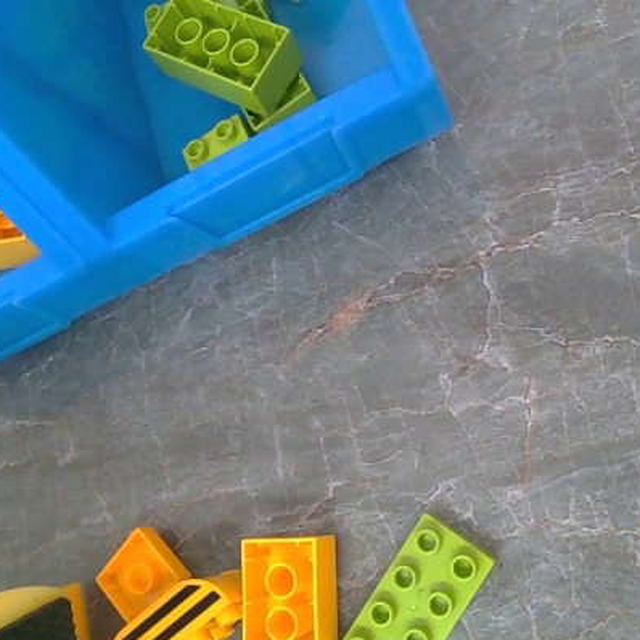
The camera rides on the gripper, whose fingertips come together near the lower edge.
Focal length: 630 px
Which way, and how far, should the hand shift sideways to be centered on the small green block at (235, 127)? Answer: left: 6.6 cm
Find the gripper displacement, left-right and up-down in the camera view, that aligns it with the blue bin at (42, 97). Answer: left: 13.2 cm / up: 6.6 cm
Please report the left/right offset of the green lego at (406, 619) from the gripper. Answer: right: 0.8 cm
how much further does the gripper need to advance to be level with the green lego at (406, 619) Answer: 10.2 cm
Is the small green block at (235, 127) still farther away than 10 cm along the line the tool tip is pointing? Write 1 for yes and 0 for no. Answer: 1
